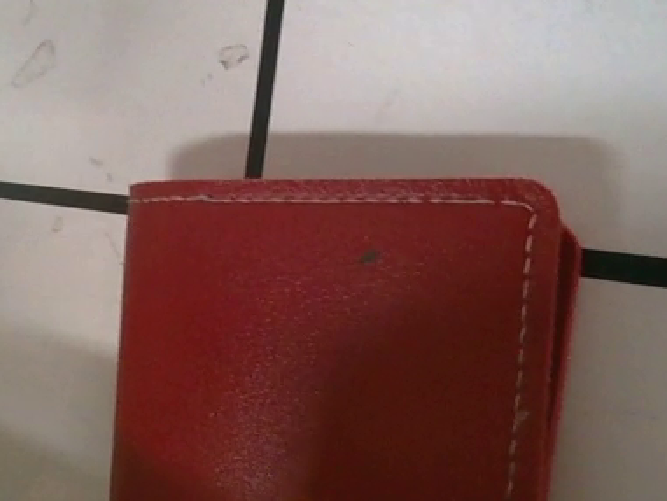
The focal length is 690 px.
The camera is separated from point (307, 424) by 0.10 m.
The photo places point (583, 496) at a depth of 0.10 m.
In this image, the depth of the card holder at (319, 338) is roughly 0.10 m.
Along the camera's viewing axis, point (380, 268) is 0.09 m out.
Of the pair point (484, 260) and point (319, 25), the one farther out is point (319, 25).
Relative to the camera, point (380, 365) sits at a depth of 0.09 m.
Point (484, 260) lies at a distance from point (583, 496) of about 0.04 m.
